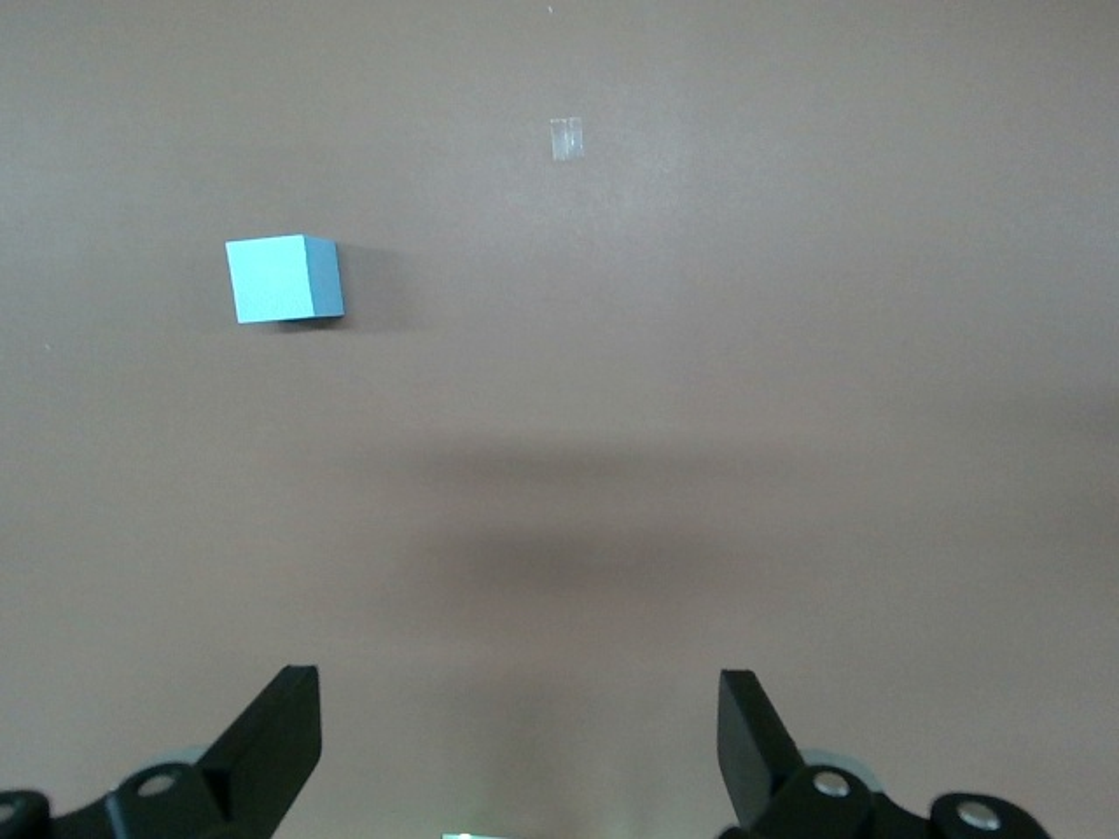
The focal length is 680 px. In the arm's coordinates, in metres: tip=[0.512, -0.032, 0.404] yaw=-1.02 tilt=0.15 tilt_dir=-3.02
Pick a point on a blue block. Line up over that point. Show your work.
Blue block: pixel (285, 278)
Where the gripper would land: (582, 393)
Error right in the picture: about -0.216 m
Error up in the picture: about 0.097 m
Picture right, in the arm's axes = (cos(yaw), sin(yaw)) = (cos(-1.02), sin(-1.02)) = (0.523, -0.852)
Picture up, in the arm's axes = (-sin(yaw), cos(yaw)) = (0.852, 0.523)
Move = error right * picture right + error up * picture up = -0.216 * (0.523, -0.852) + 0.097 * (0.852, 0.523) = (-0.030, 0.235) m
Goal = tip + move = (0.512, -0.032) + (-0.030, 0.235) = (0.482, 0.203) m
Distance to move = sqrt((-0.030)^2 + 0.235^2) = 0.237 m
Lined up before the move (within 0.02 m)? 0.237 >= 0.02, so no
